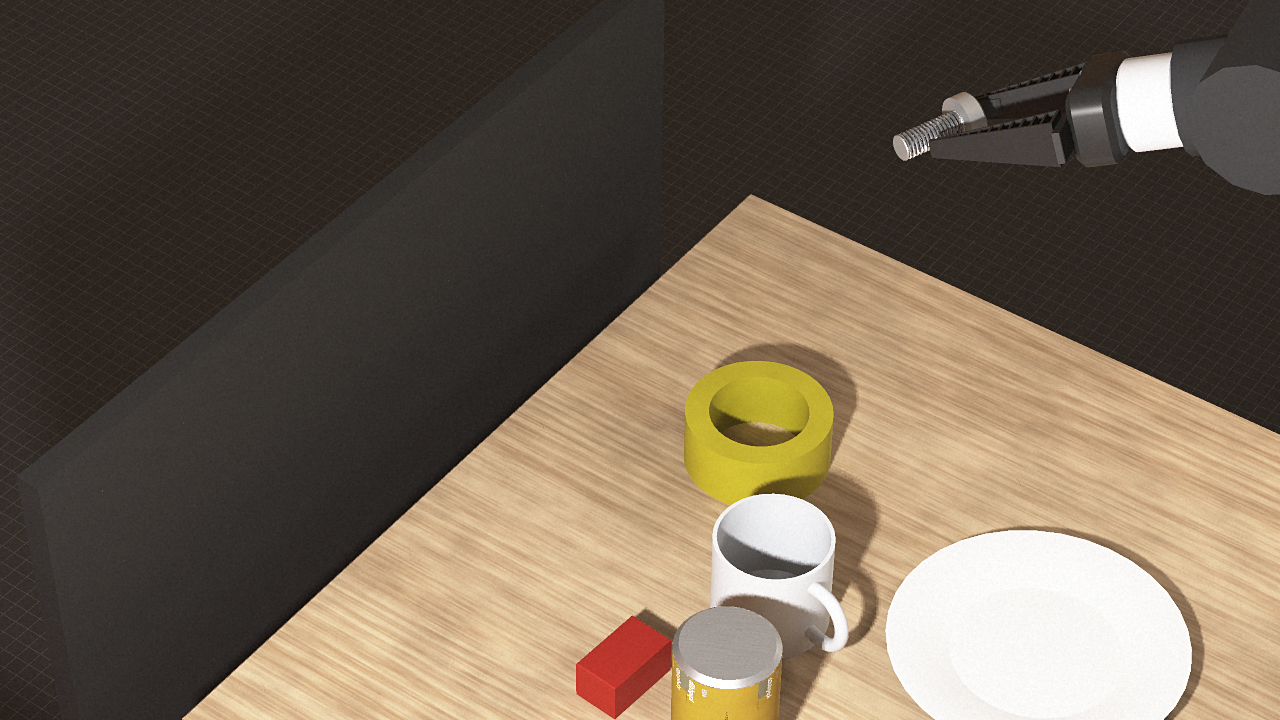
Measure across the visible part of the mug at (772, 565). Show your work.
True span ≈ 11.8 cm
Endpoints: (763, 494), (784, 657)
Span in the image = √((784 − 763)² + (657 − 494)²) = 164 px
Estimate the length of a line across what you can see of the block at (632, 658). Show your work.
True span ≈ 7.0 cm
Endpoints: (586, 700), (660, 633)
Span in the image = √((660 − 586)² + (700 − 633)²) = 100 px
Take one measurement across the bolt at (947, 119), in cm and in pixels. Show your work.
True span ≈ 6.8 cm
Endpoints: (893, 143), (980, 106)
Span in the image = √((980 − 893)² + (143 − 106)²) = 95 px
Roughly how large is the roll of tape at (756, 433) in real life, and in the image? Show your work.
True span ≈ 11.0 cm
Endpoints: (684, 433), (831, 433)
Span in the image = 831 − 684 = 147 px
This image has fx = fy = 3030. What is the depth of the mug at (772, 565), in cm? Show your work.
Depth = focal length × true span / span in the image = 3030 × 11.8 / 164 = 218.0 cm
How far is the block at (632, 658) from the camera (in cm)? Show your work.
Depth = focal length × true span / span in the image = 3030 × 7.0 / 100 = 212.1 cm
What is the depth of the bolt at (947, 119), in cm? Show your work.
Depth = focal length × true span / span in the image = 3030 × 6.8 / 95 = 216.9 cm
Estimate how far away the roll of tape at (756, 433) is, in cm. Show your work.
Depth = focal length × true span / span in the image = 3030 × 11.0 / 147 = 226.7 cm
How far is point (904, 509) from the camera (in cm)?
227.7
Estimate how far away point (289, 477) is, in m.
2.307
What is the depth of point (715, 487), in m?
2.276
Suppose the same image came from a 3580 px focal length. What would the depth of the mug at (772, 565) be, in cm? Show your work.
Depth = focal length × true span / span in the image = 3580 × 11.8 / 164 = 257.6 cm
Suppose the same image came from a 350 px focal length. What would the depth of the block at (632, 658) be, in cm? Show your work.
Depth = focal length × true span / span in the image = 350 × 7.0 / 100 = 24.5 cm
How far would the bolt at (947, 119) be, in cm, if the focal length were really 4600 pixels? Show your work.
Depth = focal length × true span / span in the image = 4600 × 6.8 / 95 = 329.3 cm
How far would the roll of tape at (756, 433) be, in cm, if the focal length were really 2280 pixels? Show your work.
Depth = focal length × true span / span in the image = 2280 × 11.0 / 147 = 170.6 cm
